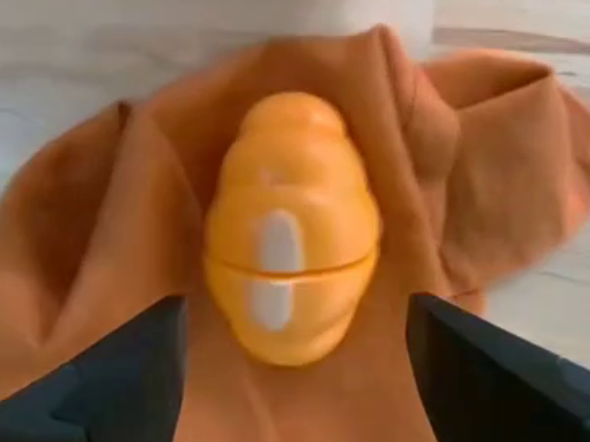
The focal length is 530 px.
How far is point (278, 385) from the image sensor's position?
163 mm

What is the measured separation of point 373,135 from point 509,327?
8.1 centimetres

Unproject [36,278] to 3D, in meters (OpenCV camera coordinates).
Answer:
(-0.072, 0.016, 0.141)

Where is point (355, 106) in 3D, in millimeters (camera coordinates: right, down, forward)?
(15, -29, 135)

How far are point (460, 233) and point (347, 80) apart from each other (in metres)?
0.055

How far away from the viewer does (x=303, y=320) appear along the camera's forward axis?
12.6cm

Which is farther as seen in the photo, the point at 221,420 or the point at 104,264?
the point at 221,420

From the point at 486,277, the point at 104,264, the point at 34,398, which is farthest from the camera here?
the point at 486,277

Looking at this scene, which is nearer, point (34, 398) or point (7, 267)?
point (34, 398)

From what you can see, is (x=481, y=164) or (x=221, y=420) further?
(x=221, y=420)

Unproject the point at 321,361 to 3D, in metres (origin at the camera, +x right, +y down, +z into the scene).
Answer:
(0.008, 0.042, 0.159)

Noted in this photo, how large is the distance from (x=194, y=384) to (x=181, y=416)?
12 mm

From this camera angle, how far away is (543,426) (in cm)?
6.6

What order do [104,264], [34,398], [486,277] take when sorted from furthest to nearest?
1. [486,277]
2. [104,264]
3. [34,398]

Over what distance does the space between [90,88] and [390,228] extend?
0.093 m

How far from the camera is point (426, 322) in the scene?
97 mm

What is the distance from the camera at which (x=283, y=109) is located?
5.11 inches

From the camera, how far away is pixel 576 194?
15.7 centimetres

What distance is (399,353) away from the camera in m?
0.157

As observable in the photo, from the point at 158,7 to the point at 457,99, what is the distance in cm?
8.5

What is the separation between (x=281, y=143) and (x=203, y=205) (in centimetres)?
3.4

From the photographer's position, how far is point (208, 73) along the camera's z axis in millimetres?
139

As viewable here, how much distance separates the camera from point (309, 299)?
0.405 ft
